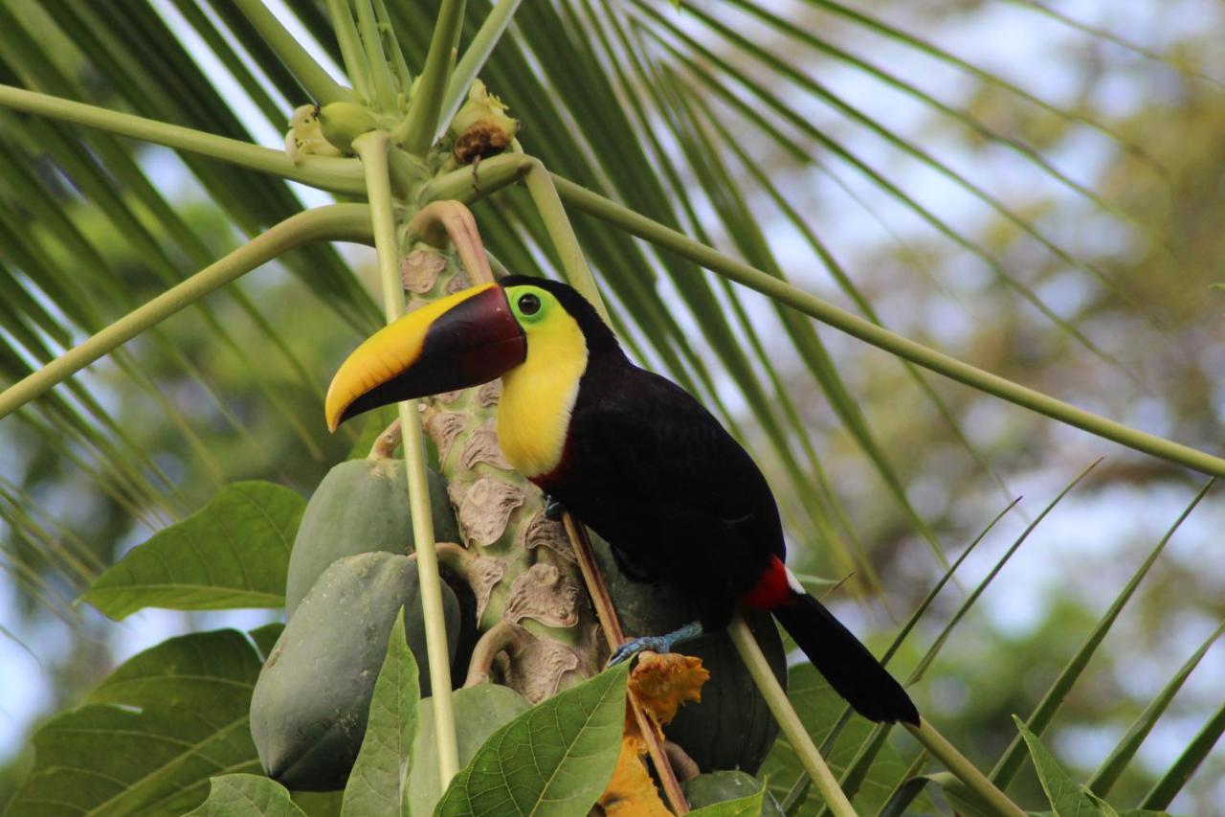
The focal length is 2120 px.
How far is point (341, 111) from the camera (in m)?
1.63
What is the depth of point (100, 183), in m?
1.78
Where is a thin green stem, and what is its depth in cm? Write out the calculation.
Pixel: (412, 454)
Endpoints: (372, 135), (446, 782)
Size in the image = sqrt((446 - 372)**2 + (782 - 135)**2) = 651 px
Actual size ~ 42.6 cm
Distance from the camera = focal length * actual size / size in the image = 2120 * 42.6 / 651 = 138.7 cm
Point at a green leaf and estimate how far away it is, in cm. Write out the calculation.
Pixel: (1087, 651)
Endpoints: (993, 782), (1210, 480)
Size in the image = sqrt((1210 - 993)**2 + (782 - 480)**2) = 372 px
Actual size ~ 24.8 cm
Distance from the camera = focal length * actual size / size in the image = 2120 * 24.8 / 372 = 141.3 cm
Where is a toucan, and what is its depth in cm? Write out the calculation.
Pixel: (619, 462)
Endpoints: (418, 309), (918, 712)
Size in the image = sqrt((918 - 418)**2 + (712 - 309)**2) = 642 px
Actual size ~ 48.9 cm
Distance from the camera = focal length * actual size / size in the image = 2120 * 48.9 / 642 = 161.5 cm
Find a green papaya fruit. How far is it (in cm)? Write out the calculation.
Pixel: (337, 668)
Endpoints: (274, 778), (398, 555)
Size in the image = sqrt((398 - 274)**2 + (778 - 555)**2) = 255 px
Actual size ~ 17.2 cm
Distance from the camera = focal length * actual size / size in the image = 2120 * 17.2 / 255 = 143.0 cm
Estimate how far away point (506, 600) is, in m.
1.47
